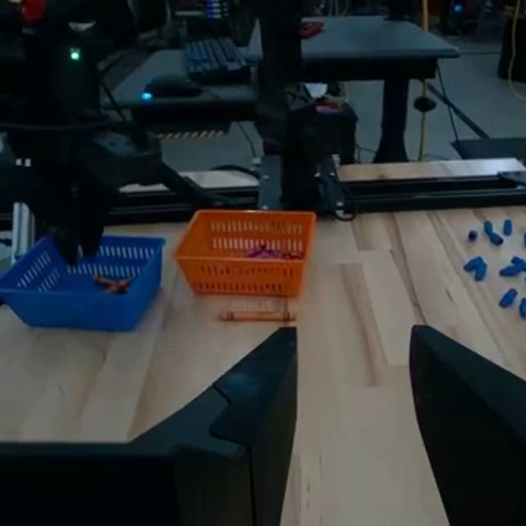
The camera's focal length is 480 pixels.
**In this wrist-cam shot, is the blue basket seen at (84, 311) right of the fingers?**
no

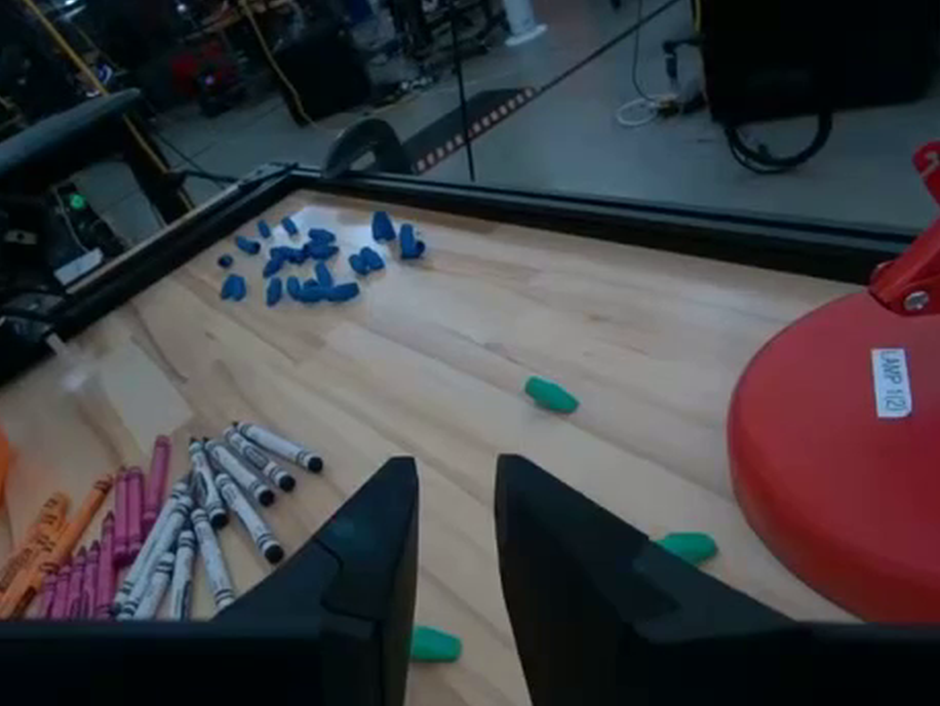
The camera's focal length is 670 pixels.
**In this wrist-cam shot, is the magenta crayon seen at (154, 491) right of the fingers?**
no

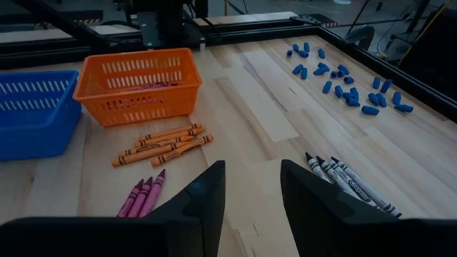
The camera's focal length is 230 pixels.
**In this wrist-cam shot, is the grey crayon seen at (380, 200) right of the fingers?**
yes

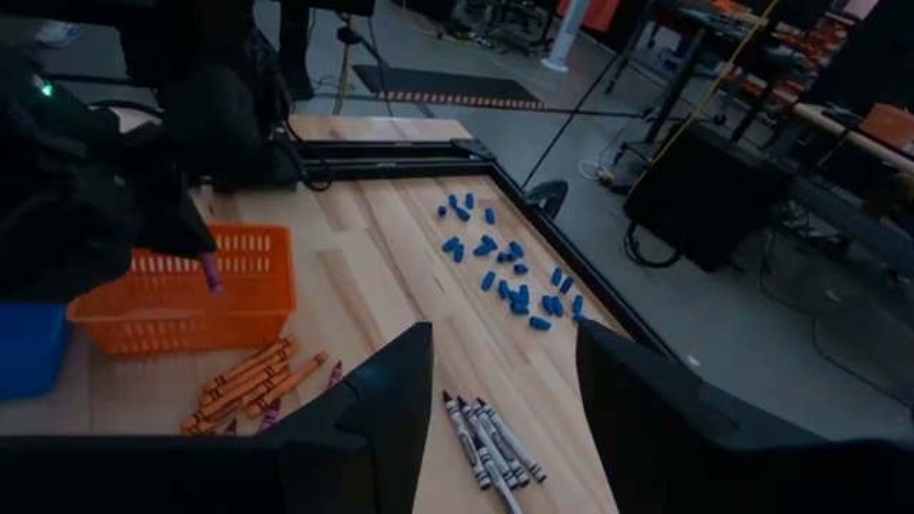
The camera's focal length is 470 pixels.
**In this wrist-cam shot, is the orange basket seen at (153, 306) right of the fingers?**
no

